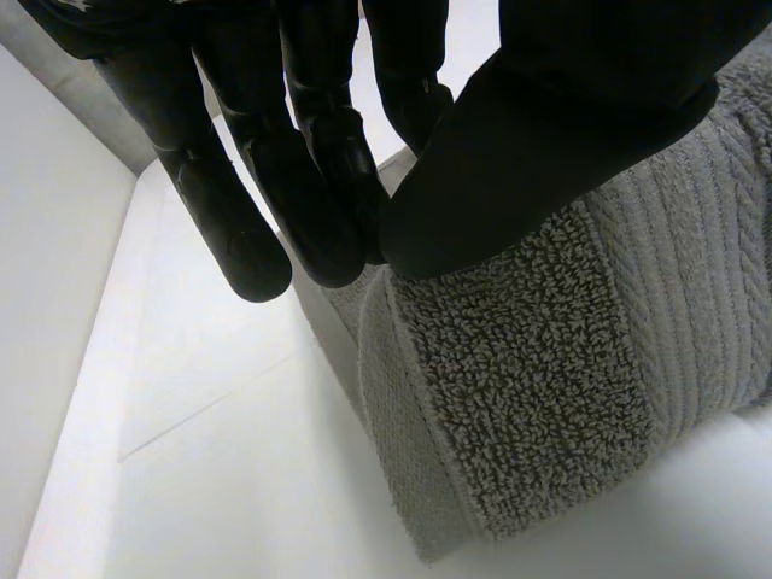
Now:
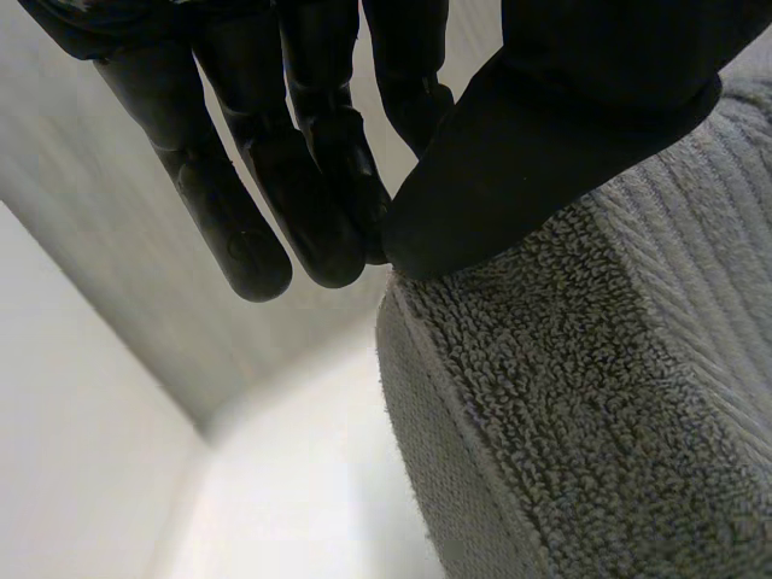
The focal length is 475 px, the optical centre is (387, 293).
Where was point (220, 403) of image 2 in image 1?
[144, 144]
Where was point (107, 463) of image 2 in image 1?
[47, 172]
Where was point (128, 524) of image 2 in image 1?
[77, 218]
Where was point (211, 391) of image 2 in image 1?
[133, 131]
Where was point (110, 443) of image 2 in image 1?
[45, 157]
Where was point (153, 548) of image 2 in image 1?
[103, 238]
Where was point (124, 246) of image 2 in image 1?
out of view
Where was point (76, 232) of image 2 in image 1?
out of view
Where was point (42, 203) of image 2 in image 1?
out of view
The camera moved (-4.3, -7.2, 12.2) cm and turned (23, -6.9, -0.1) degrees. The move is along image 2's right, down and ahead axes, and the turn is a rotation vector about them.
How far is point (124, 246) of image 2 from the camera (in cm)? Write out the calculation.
In image 1: out of view, so can't triangulate
Estimated depth ≈ 55.5 cm
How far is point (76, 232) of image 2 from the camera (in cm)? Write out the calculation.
In image 1: out of view, so can't triangulate
Estimated depth ≈ 54.2 cm
